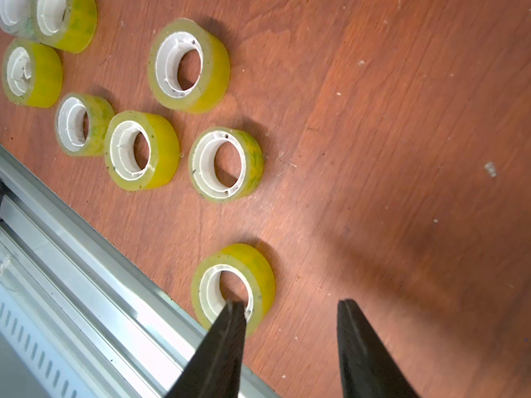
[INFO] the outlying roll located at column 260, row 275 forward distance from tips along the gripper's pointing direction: 4.3 cm
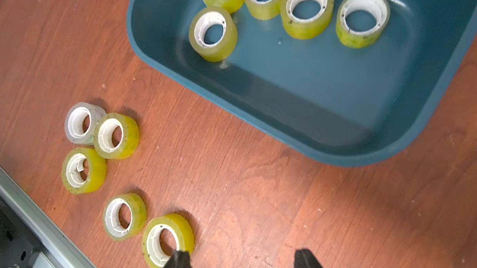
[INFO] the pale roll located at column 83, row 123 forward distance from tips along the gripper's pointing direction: 20.2 cm
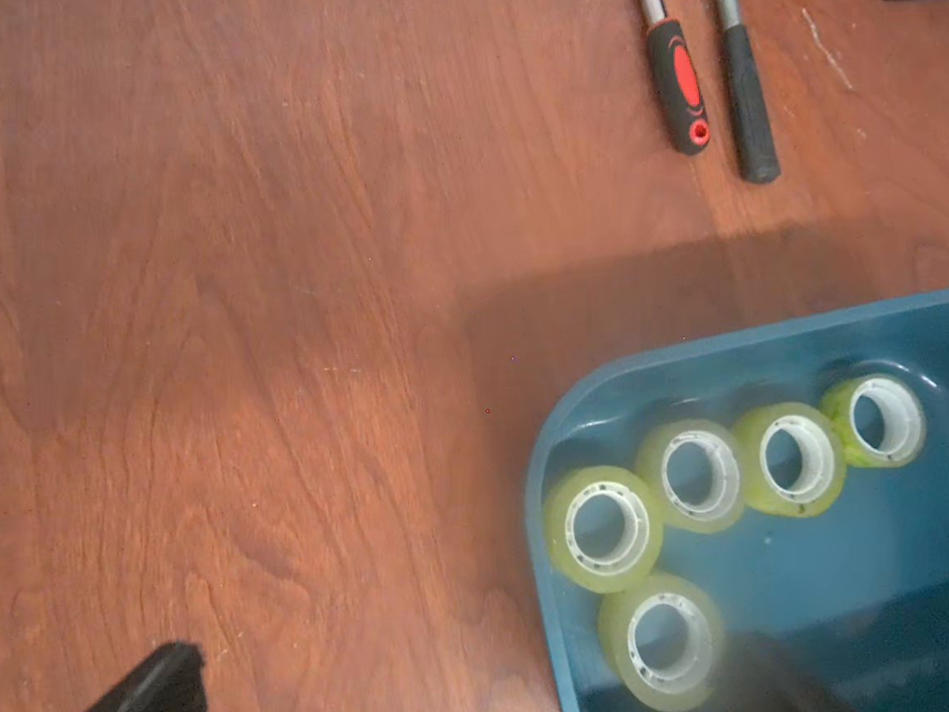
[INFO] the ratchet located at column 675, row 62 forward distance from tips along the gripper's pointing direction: 25.7 cm
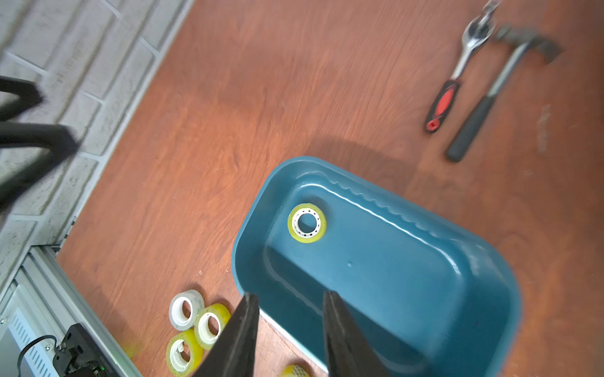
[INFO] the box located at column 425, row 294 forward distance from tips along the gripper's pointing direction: 9.7 cm
